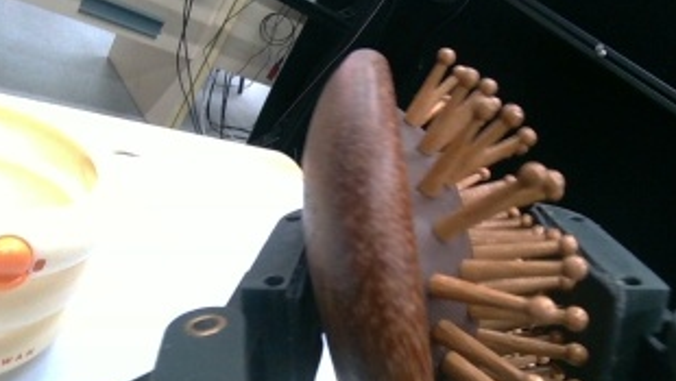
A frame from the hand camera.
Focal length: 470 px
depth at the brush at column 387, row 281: 6 cm
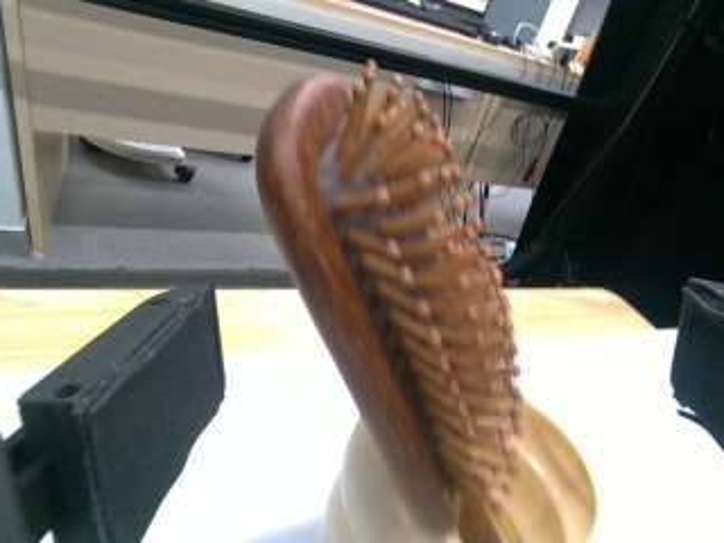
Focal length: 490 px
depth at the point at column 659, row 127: 121 cm
